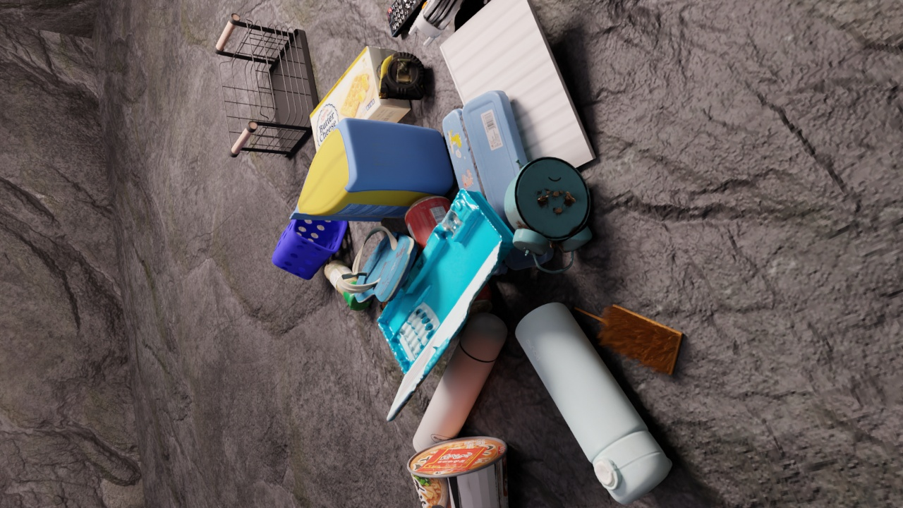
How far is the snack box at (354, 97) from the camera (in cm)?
102.8
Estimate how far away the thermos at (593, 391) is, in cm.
65.4
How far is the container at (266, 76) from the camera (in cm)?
122.9
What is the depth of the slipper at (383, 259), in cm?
89.4
